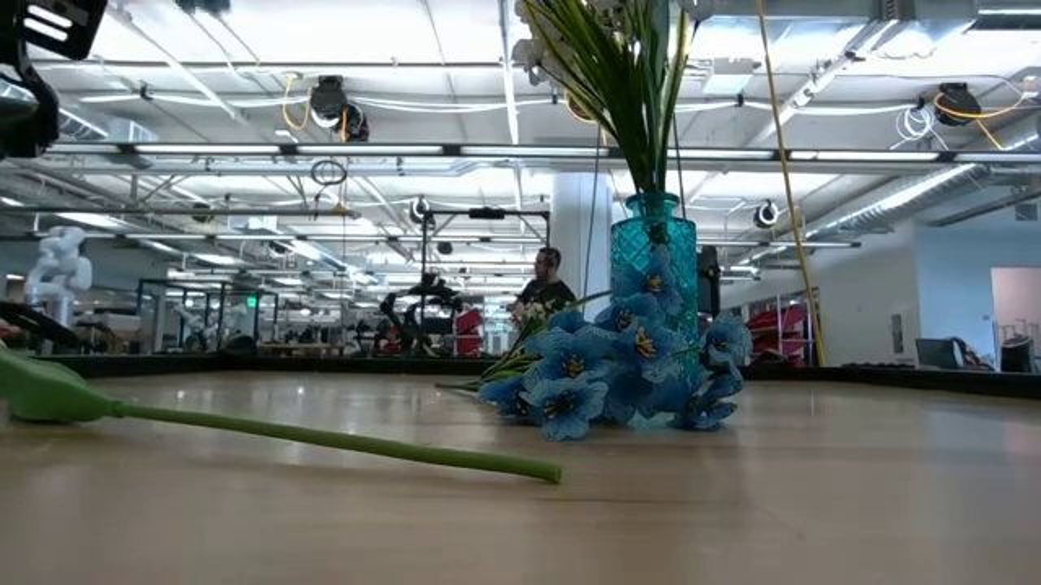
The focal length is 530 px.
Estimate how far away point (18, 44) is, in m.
0.525
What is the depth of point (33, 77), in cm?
55.1
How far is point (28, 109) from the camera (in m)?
0.552
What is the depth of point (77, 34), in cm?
35.2
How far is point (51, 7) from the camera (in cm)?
33.9
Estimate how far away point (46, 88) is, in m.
0.570
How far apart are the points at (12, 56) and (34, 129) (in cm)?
7.1
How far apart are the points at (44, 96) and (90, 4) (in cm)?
32.0
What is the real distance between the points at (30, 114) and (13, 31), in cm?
29.6
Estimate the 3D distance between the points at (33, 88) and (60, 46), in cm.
29.9
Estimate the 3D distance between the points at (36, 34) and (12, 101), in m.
0.319
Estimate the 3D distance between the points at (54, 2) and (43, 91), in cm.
31.6
